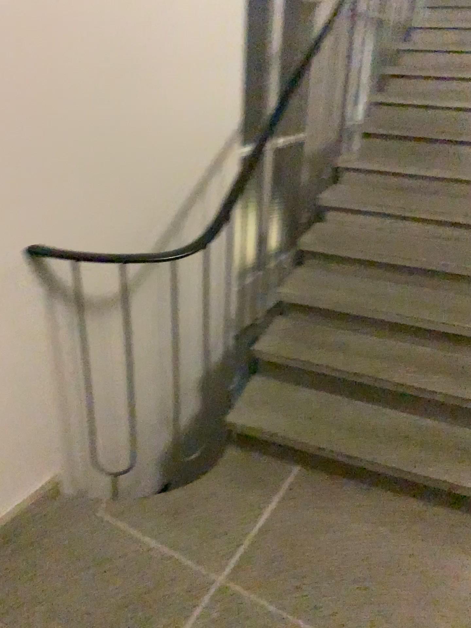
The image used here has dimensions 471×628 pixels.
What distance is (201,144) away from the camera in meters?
2.21

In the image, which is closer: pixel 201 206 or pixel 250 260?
pixel 201 206

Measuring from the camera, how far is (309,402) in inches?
85.8

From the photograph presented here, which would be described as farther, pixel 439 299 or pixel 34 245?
pixel 439 299

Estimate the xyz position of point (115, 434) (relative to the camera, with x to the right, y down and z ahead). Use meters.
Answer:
(-0.49, 0.52, 2.14)

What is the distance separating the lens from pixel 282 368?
239cm

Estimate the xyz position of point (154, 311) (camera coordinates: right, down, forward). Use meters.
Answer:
(-0.34, 0.02, 2.21)

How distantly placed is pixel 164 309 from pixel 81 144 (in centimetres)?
85

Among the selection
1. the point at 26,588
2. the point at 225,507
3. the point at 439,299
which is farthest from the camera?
the point at 439,299

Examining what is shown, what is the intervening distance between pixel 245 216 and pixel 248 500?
4.56ft

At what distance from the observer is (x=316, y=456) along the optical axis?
204 centimetres

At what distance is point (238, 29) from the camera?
2270 millimetres

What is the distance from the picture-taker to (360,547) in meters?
1.71

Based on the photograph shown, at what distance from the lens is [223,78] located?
2238 mm

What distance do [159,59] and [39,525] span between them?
1.64 m

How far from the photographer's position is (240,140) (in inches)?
100.0

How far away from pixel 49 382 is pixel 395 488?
1.31m

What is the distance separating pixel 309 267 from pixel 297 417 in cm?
80

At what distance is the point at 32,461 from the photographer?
1.76 metres

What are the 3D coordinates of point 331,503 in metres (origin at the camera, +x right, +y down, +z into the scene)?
(0.35, 0.71, 1.89)

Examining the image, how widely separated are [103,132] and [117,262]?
0.42 meters

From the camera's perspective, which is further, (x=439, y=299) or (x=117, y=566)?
(x=439, y=299)

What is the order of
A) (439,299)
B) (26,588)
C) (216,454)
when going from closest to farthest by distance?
(26,588), (439,299), (216,454)
